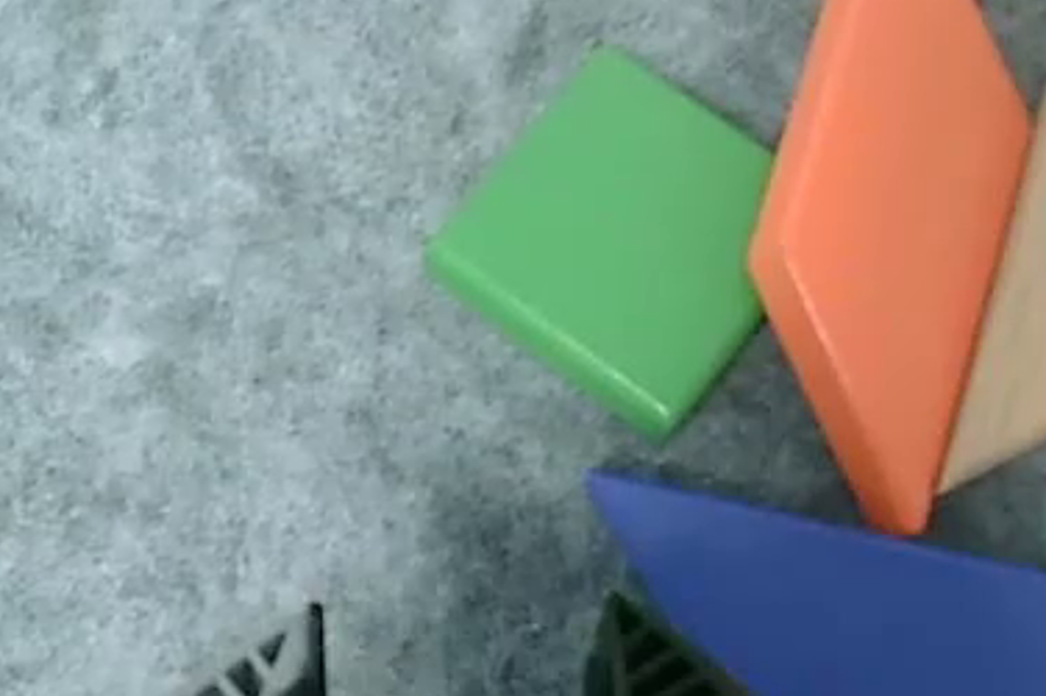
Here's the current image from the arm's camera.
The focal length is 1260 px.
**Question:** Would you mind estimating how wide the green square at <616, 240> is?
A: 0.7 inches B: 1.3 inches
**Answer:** B: 1.3 inches

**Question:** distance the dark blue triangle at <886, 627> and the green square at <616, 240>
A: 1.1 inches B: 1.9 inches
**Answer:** B: 1.9 inches

